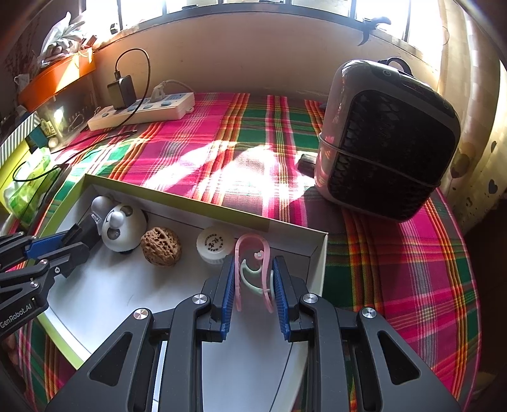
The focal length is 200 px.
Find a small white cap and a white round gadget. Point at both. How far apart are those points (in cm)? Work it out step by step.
Small white cap: pixel (215, 242), depth ≈ 12.8 cm
White round gadget: pixel (125, 223), depth ≈ 13.4 cm
Gap across the image ≈ 7.9 cm
Depth gap = 13.4 - 12.8 = 0.6 cm
Distance = sqrt(gap across the image^2 + depth gap^2) = sqrt(7.9^2 + 0.6^2) = 7.9 cm
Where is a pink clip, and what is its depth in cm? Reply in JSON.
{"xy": [250, 241], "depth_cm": 12.4}
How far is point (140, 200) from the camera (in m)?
0.149
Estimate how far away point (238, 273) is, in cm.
11.2
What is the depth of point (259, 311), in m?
0.117
